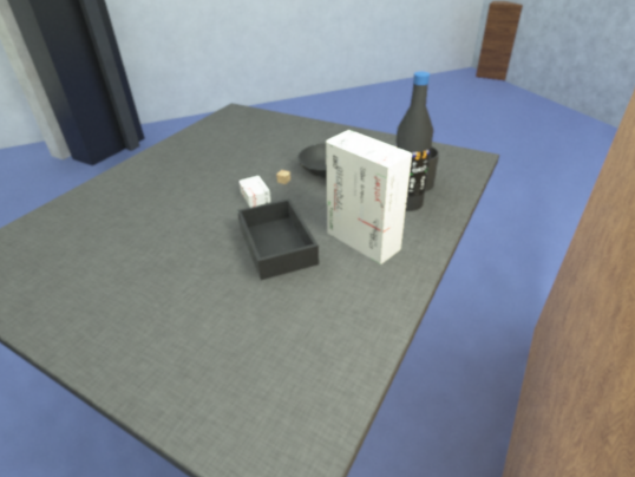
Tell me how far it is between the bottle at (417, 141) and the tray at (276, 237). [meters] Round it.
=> 0.36 metres
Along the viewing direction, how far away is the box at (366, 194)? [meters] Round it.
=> 0.79 metres
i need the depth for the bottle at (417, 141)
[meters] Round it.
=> 0.89 metres
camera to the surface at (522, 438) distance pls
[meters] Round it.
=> 0.99 metres
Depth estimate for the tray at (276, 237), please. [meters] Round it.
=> 0.93 metres
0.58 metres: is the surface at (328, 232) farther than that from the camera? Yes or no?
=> Yes
